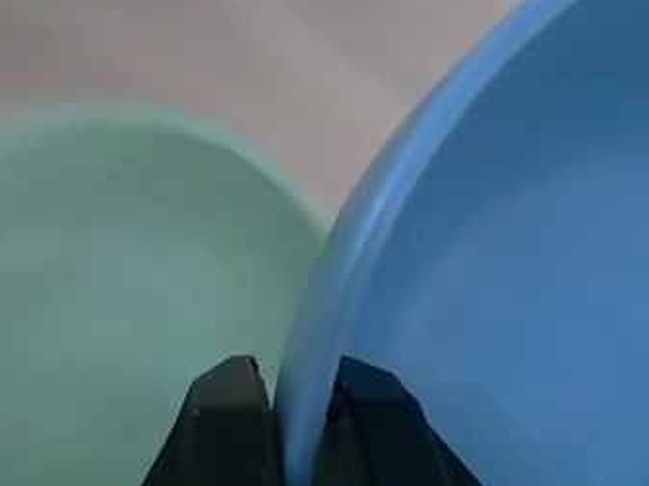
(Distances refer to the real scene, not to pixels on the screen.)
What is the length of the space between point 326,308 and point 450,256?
4.5 cm

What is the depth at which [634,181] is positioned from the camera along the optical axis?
0.127 meters

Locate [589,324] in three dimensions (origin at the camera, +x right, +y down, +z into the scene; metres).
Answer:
(0.042, 0.013, 0.129)

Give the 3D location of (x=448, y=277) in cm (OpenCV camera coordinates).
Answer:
(1.8, 0.5, 11.5)

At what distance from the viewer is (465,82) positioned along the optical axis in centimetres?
7.2

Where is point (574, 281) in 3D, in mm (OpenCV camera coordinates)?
(38, 6, 126)

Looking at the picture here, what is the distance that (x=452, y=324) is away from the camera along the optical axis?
4.61 inches

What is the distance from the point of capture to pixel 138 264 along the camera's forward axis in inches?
8.86

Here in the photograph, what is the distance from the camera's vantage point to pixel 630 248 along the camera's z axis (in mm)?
130

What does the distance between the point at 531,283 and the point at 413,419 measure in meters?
0.054

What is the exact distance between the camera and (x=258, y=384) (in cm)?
7.6

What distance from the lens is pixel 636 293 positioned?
0.132m

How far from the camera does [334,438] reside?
7.4 centimetres

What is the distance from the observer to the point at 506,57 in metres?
0.073

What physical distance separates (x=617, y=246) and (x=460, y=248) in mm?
30
